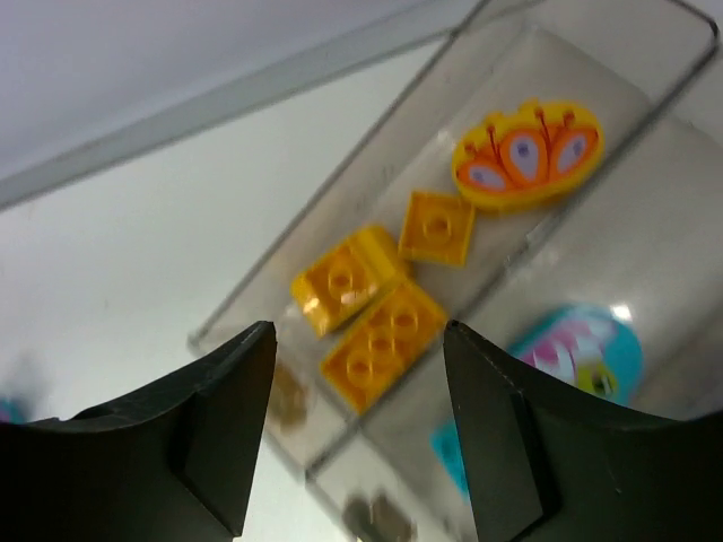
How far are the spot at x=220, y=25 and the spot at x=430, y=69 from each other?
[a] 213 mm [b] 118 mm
b
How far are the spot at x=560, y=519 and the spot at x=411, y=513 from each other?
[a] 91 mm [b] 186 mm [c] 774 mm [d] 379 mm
b
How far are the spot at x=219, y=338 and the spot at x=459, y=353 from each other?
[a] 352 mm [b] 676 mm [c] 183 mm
c
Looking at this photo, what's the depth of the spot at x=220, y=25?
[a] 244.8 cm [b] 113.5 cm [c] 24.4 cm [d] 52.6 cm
c
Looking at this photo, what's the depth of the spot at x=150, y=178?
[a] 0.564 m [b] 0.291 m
b
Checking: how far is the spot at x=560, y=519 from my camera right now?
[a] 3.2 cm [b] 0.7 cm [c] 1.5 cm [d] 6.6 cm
d
